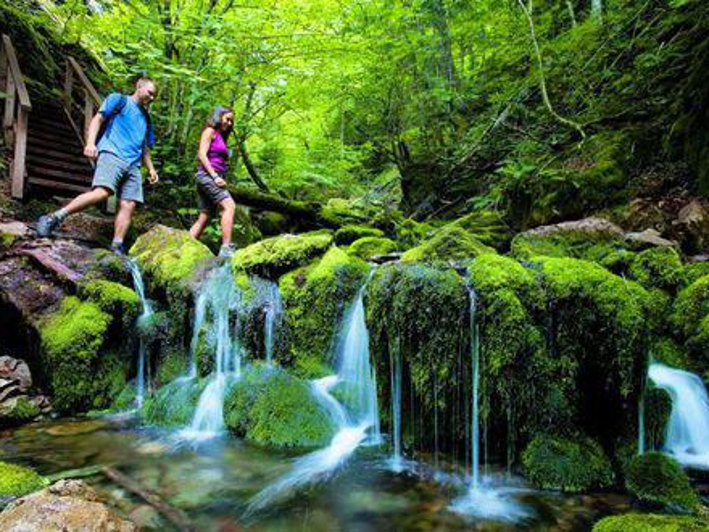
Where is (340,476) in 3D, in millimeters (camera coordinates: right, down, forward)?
(-120, 1813, 3998)

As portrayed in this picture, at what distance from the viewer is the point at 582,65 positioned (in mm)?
9601

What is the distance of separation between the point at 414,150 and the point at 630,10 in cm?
576

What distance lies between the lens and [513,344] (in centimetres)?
406

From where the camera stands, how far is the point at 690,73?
7.80 meters

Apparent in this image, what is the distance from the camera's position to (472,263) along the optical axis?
4.62 meters

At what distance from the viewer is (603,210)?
776cm

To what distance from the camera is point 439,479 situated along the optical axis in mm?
3909

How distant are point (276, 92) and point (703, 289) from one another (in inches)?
376

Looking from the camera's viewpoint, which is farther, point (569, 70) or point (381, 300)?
point (569, 70)

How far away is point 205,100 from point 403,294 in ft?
26.4

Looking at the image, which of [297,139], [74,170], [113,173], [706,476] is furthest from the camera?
[297,139]

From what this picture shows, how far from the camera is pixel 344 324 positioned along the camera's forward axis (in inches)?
229

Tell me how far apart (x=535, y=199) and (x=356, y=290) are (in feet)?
15.1

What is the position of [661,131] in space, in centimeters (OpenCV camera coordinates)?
(511, -224, 782)

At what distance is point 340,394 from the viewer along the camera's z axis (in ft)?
17.5

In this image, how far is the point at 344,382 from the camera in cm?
548

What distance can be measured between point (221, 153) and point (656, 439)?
22.3 feet

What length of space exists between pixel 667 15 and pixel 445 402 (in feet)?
29.6

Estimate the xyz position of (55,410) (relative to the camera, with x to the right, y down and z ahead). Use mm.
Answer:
(-3358, 1621, 5152)

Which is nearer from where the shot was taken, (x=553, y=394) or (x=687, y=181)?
(x=553, y=394)

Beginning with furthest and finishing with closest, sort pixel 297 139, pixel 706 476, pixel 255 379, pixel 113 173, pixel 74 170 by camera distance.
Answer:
pixel 297 139 → pixel 74 170 → pixel 113 173 → pixel 255 379 → pixel 706 476
